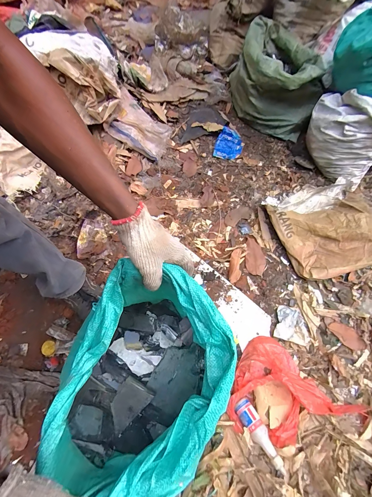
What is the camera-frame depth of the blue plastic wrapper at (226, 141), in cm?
112.0
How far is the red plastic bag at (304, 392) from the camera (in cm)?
63.4
